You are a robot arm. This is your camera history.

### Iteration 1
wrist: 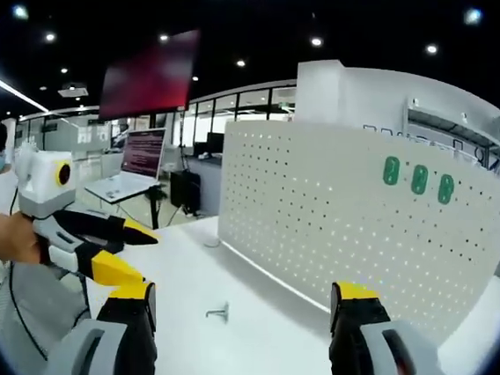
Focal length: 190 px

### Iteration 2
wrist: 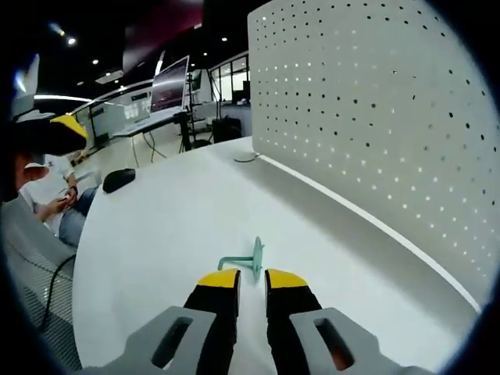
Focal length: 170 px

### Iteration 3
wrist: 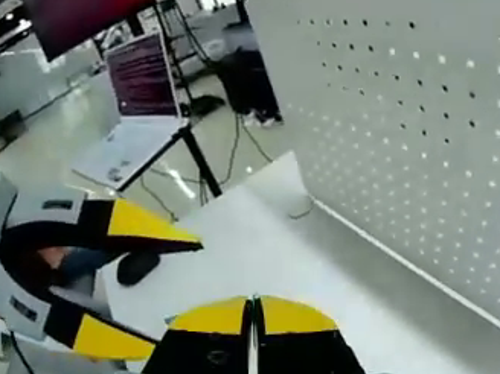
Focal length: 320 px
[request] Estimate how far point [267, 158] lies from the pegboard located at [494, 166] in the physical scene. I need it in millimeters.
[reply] Approximately 2081 millimeters.
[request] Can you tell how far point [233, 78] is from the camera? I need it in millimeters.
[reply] Looks like 2630 millimeters.
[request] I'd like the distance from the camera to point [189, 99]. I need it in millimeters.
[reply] About 3668 millimeters.
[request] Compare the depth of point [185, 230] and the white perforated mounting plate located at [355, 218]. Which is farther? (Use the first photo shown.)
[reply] Point [185, 230], by depth.
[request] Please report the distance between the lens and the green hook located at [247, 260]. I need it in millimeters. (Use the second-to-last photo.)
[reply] I'd estimate 159 millimeters.
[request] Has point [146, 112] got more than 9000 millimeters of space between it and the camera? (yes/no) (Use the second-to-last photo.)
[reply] No.
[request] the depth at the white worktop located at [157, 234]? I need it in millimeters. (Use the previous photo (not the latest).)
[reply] The depth is 189 millimeters.
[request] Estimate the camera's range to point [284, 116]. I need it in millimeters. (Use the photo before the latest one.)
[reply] Looks like 273 millimeters.
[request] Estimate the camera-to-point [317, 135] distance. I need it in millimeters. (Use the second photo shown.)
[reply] It's 230 millimeters away.
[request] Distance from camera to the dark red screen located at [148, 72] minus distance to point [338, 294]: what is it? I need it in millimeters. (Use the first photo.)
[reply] I'd say 498 millimeters.
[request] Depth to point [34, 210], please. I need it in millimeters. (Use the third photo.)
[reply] About 163 millimeters.
